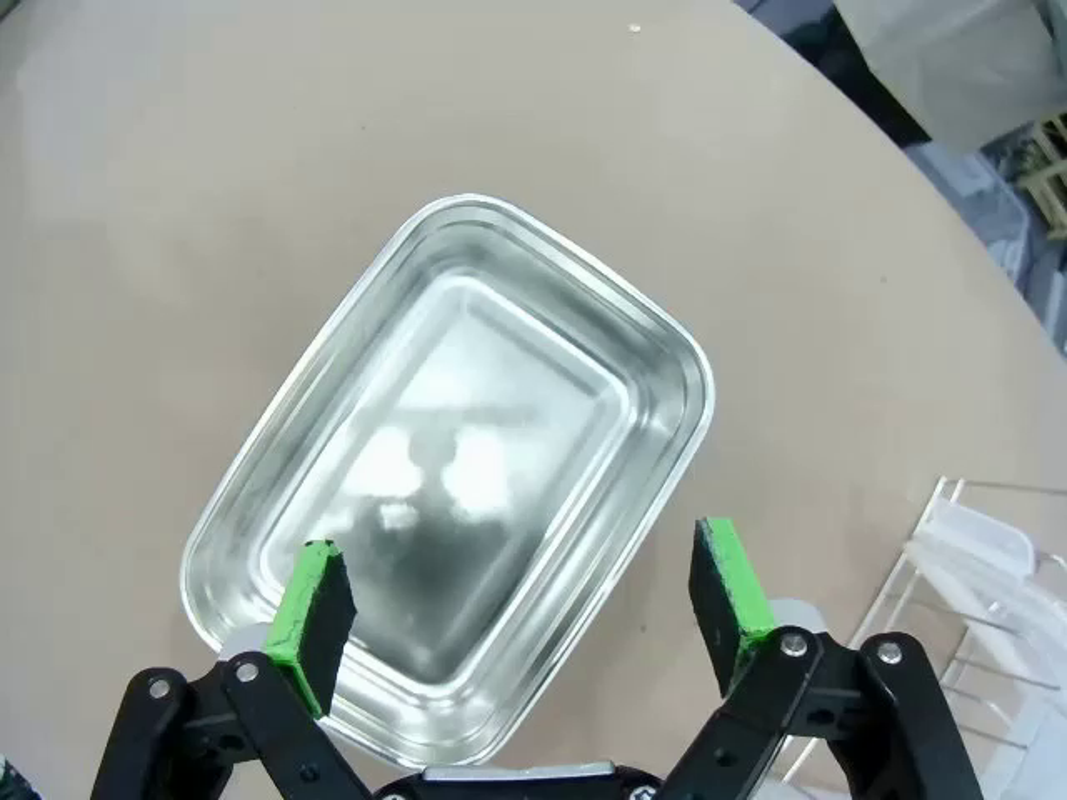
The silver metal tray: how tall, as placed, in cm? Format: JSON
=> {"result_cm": 4.2}
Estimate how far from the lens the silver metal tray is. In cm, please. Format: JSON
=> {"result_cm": 25.3}
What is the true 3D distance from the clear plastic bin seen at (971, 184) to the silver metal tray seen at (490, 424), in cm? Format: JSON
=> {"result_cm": 172.0}
